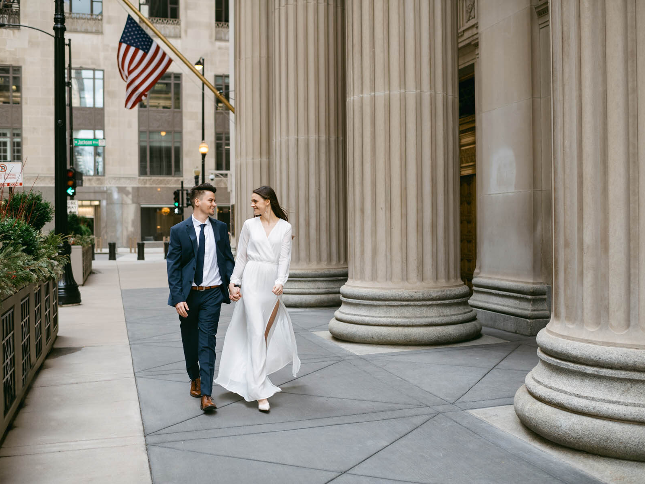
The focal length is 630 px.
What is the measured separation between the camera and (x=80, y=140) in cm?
3129

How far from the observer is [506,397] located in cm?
596

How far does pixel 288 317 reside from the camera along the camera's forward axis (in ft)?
20.7

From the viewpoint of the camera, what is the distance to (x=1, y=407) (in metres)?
4.81

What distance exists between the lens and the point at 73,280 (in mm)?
14120

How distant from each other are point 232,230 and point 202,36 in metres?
33.8

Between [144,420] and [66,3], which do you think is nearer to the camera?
[144,420]

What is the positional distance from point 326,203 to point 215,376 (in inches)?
247

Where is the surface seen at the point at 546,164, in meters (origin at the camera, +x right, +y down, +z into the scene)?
(3.42, -1.19, 9.62)

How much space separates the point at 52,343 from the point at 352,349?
4168 millimetres

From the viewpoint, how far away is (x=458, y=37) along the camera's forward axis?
40.8 feet

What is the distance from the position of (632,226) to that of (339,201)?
8883mm

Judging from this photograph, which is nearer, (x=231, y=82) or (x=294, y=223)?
(x=294, y=223)

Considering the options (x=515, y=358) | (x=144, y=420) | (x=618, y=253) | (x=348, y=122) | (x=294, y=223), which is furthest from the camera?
(x=294, y=223)

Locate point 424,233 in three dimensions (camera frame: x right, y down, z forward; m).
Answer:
(1.40, -0.11, 8.68)

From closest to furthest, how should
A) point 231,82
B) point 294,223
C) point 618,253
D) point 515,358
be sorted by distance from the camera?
point 618,253
point 515,358
point 294,223
point 231,82

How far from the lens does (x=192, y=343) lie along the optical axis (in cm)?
602

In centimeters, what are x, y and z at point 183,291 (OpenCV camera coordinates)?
(-128, 46, 583)

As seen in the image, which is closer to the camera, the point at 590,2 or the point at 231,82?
the point at 590,2

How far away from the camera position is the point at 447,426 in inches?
200

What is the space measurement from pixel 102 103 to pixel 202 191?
162 feet

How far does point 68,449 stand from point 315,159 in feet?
29.0

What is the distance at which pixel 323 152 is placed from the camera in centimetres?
1285
